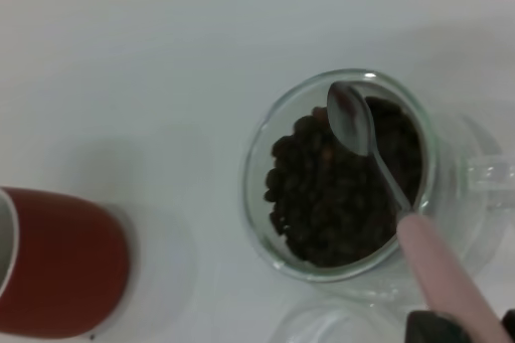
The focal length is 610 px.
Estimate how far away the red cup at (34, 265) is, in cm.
36.0
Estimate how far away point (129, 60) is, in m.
0.453
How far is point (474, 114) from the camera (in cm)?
29.7
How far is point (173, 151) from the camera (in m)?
0.406
